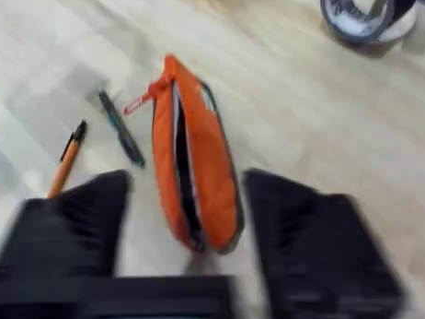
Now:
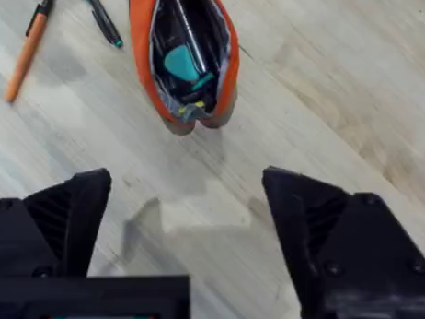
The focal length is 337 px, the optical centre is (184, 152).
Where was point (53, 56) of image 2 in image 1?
[83, 178]
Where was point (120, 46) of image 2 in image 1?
[142, 165]
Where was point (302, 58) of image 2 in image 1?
[325, 164]
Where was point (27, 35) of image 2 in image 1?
[61, 160]
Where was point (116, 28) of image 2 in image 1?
[138, 149]
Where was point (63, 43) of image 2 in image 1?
[93, 165]
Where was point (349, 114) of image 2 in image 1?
[387, 224]
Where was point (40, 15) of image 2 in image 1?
[73, 141]
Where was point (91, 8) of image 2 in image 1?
[118, 131]
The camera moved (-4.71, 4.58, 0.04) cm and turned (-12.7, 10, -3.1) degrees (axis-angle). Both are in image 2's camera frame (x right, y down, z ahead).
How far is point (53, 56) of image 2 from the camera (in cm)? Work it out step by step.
In image 1: (83, 178)
Lens distortion: small
Corrected for the turn = (83, 178) rotated by (12.7, -10, 3.1) degrees = (14, 94)
Shift in x = 14 - 53 = -39 px
Pixels from centre = 14 - 184 = -170 px
Depth = (focal length * move right - pixels from centre * move ahead) / shift = (337 * (-4.71) - (-170) * 0.04) / (-39) = (-1587.27 - (-6.8)) / (-39) = -1580.47 / (-39) = 40.5 cm
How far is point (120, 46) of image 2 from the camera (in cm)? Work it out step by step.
In image 1: (142, 165)
Lens distortion: small
Corrected for the turn = (142, 165) rotated by (12.7, -10, 3.1) degrees = (80, 84)
Shift in x = 80 - 120 = -40 px
Pixels from centre = 80 - 184 = -104 px
Depth = (focal length * move right - pixels from centre * move ahead) / shift = (337 * (-4.71) - (-104) * 0.04) / (-40) = (-1587.27 - (-4.16)) / (-40) = -1583.11 / (-40) = 39.6 cm
